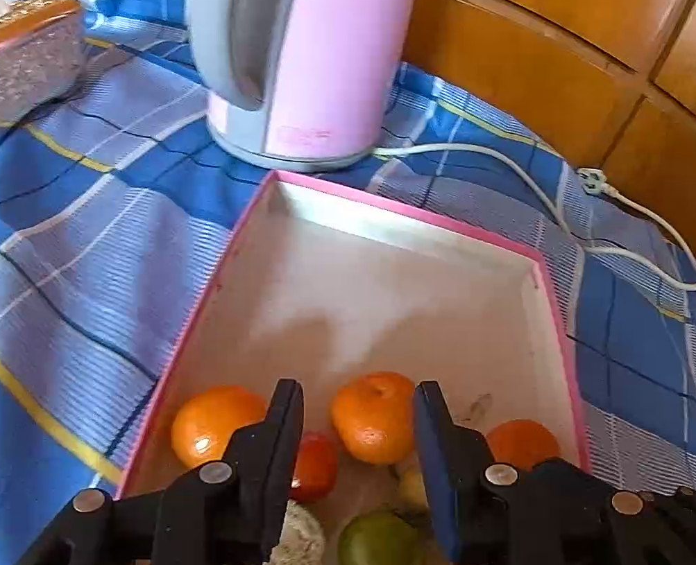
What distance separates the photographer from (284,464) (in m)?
0.087

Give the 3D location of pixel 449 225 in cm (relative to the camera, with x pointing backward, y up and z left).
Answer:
(-26.4, 3.6, -6.4)

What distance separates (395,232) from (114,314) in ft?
0.568

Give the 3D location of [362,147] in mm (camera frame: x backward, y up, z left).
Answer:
(-318, 104, -11)

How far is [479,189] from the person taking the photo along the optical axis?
33.2cm

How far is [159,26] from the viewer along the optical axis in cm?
45.0

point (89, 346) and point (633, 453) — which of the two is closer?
point (89, 346)

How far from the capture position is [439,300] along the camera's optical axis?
0.253 meters

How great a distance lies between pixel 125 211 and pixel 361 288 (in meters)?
0.156

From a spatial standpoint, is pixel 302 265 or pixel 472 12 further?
pixel 472 12

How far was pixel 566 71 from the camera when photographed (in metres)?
0.385

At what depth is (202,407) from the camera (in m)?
0.143

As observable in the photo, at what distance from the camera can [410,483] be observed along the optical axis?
16.0 centimetres

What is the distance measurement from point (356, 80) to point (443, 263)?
0.138 m

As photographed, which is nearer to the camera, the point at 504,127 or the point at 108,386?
the point at 108,386

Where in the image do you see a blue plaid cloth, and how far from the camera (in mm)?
(13, 241), 189 mm

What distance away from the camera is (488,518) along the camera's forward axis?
0.068m

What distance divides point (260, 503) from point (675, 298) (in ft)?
1.495
